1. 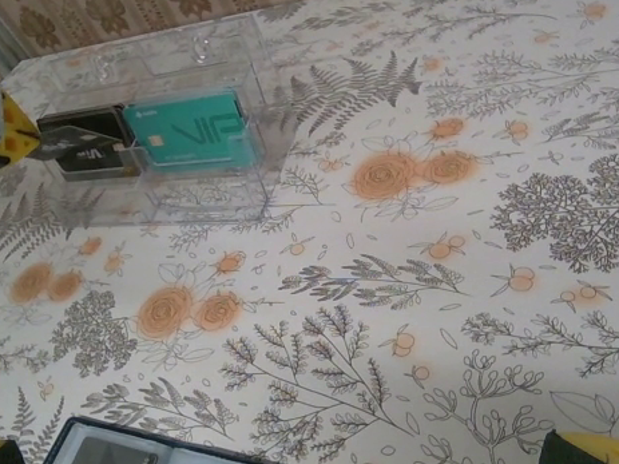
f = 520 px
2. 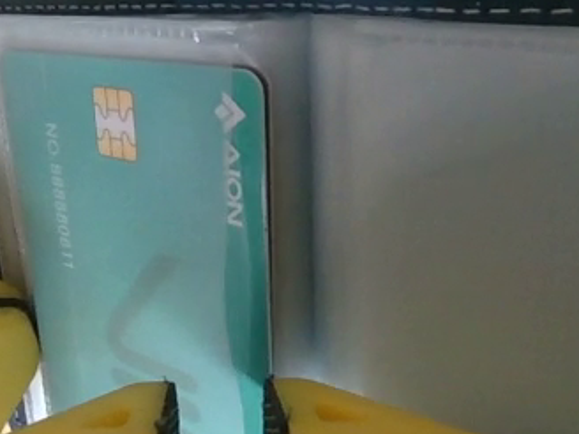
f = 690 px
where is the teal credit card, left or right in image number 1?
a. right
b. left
b. left
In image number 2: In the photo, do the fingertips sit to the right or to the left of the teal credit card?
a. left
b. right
b. right
